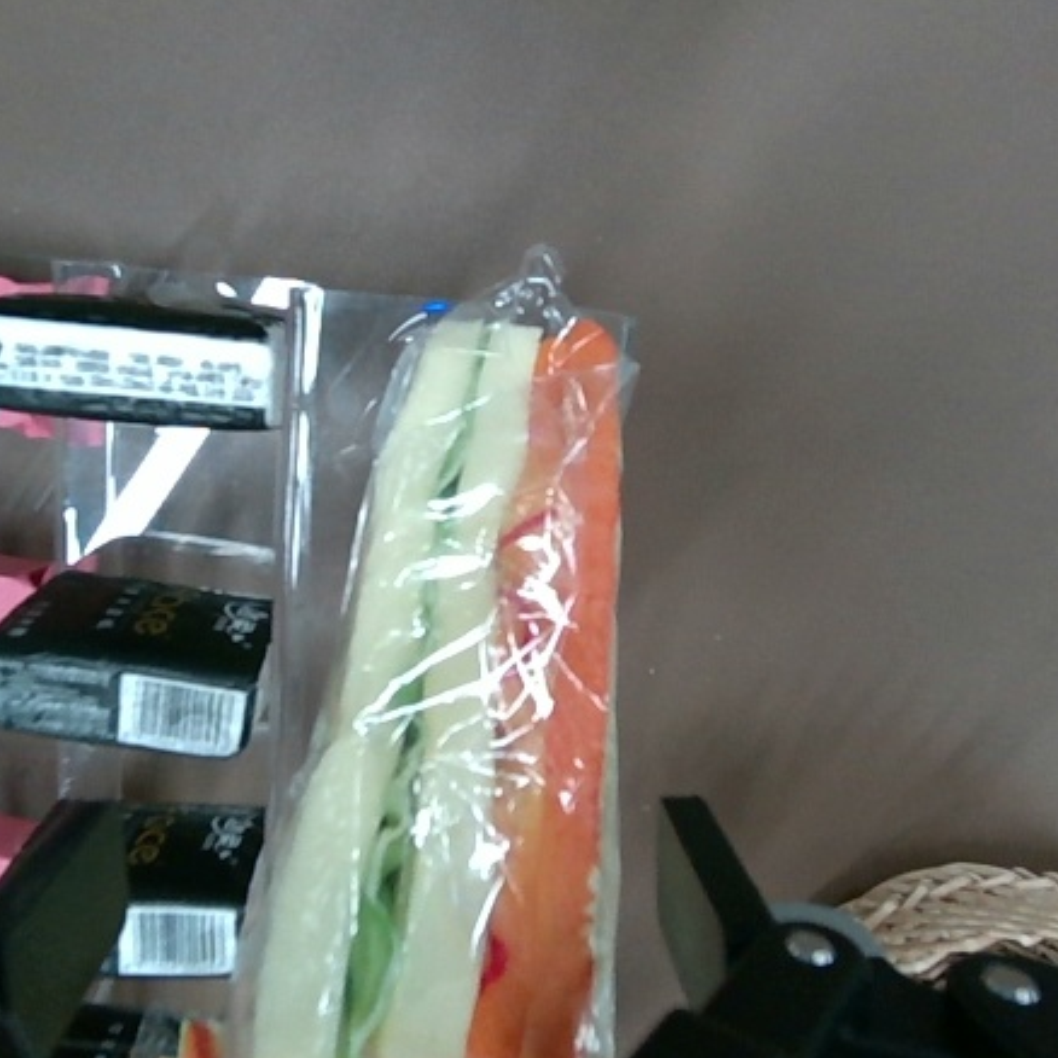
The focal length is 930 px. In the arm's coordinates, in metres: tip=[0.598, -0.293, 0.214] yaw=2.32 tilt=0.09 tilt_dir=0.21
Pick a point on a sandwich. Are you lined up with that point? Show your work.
Sandwich: at (462, 730)
Where the gripper would land: (399, 808)
Offset right in the image ≈ 0.012 m
Offset up in the image ≈ 0.014 m
Image right, in the arm's axes = (cos(yaw), sin(yaw)) = (cos(2.32), sin(2.32)) = (-0.681, 0.732)
Image up, in the arm's axes = (-sin(yaw), cos(yaw)) = (-0.732, -0.681)
Move = offset right × image right + offset up × image up = 0.012 × (-0.681, 0.732) + 0.014 × (-0.732, -0.681) = (-0.018, -0.001) m
Target = tip + move = (0.598, -0.293) + (-0.018, -0.001) = (0.580, -0.294) m
Length of the move = √((-0.018)² + (-0.001)²) = 0.018 m
Lined up (within 0.02 m)? 0.018 < 0.02, so yes
